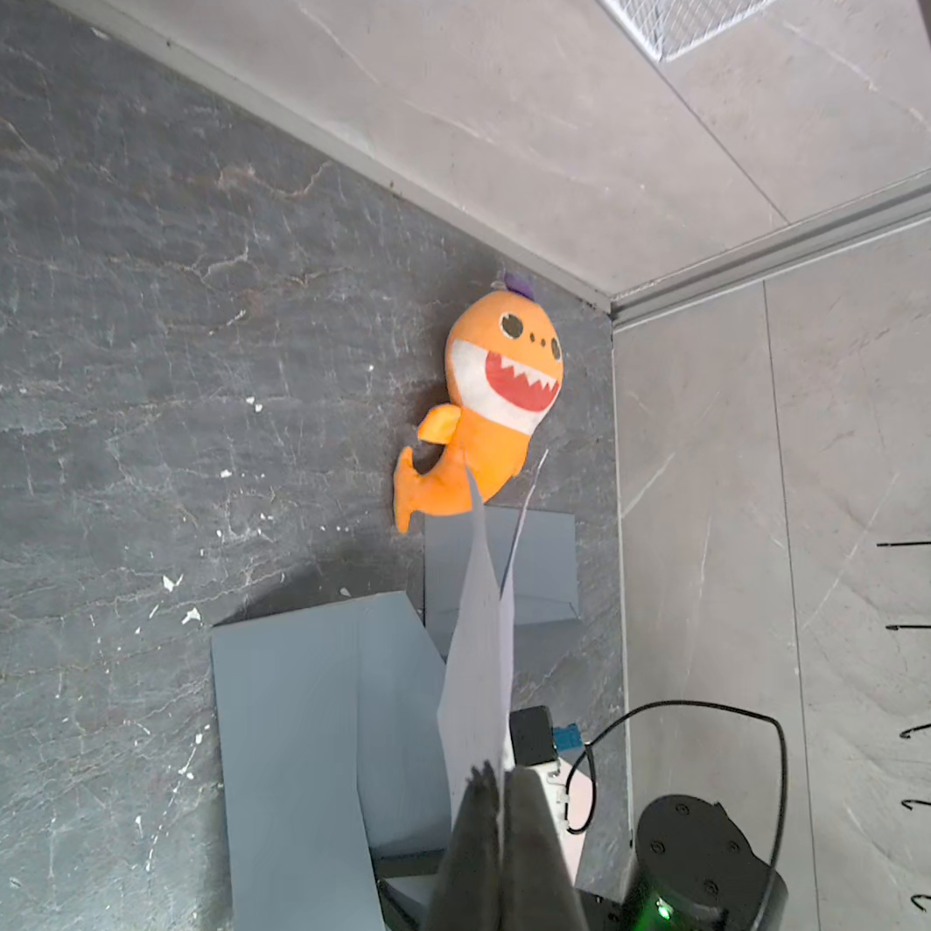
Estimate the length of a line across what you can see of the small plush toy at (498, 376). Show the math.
True size ≈ 20.6 cm
Endpoints: (442, 515), (532, 293)
Size in the image = √((532 − 442)² + (515 − 293)²) = 240 px
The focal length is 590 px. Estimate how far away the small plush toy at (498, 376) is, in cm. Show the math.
Distance from the camera = focal length × true size ÷ size in the image = 590 × 20.6 ÷ 240 = 50.6 cm
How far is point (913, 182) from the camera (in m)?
0.601
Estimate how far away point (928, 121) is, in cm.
52.9
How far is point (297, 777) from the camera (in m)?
0.380
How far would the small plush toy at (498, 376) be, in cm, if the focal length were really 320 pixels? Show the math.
Distance from the camera = focal length × true size ÷ size in the image = 320 × 20.6 ÷ 240 = 27.5 cm
